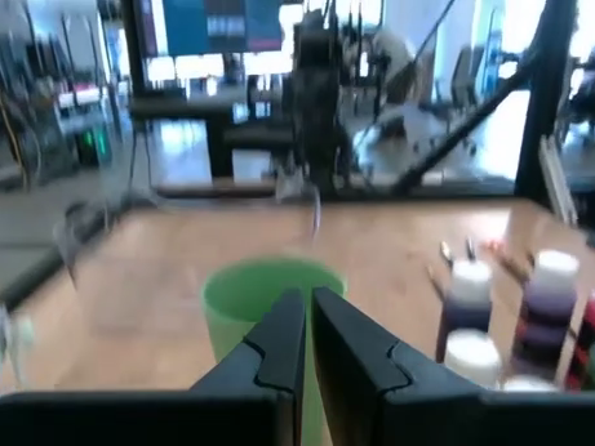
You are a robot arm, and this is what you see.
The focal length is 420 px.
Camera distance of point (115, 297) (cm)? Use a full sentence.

Point (115, 297) sits 40 cm from the camera.

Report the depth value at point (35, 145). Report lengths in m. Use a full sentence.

Measured from the camera, point (35, 145) is 4.11 m away.

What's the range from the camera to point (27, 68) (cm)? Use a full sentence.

In camera coordinates, point (27, 68) has a depth of 395 cm.

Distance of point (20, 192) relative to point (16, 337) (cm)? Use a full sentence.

Point (16, 337) and point (20, 192) sit about 435 cm from each other.

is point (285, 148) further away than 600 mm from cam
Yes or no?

Yes

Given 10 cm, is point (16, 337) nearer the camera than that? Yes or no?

No

